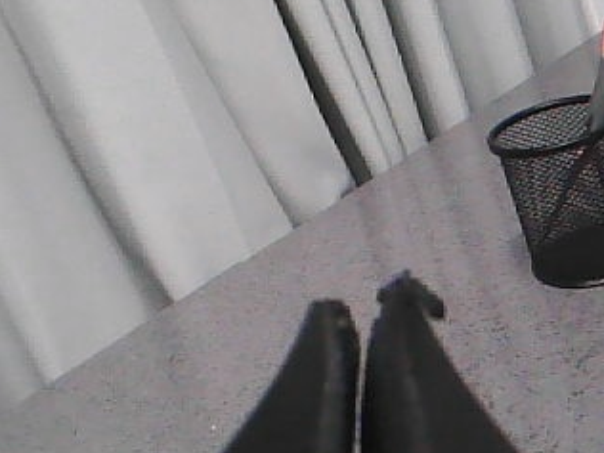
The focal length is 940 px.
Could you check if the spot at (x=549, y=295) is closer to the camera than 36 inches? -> yes
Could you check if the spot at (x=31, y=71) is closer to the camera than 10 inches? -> no
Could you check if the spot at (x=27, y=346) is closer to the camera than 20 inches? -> no
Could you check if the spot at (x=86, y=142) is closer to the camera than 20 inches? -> no
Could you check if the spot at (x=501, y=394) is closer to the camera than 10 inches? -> no
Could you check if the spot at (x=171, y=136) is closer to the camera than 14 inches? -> no
